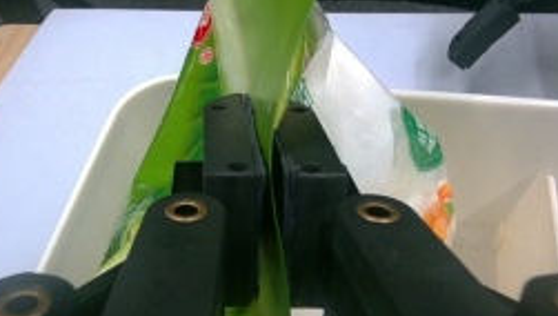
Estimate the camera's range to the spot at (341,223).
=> Estimated at 7.6 cm.
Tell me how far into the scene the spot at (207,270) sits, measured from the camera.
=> Approximately 6.4 cm.
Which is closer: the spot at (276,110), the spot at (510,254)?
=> Looks like the spot at (276,110).
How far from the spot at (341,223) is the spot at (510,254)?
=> Somewhere around 17.7 cm.
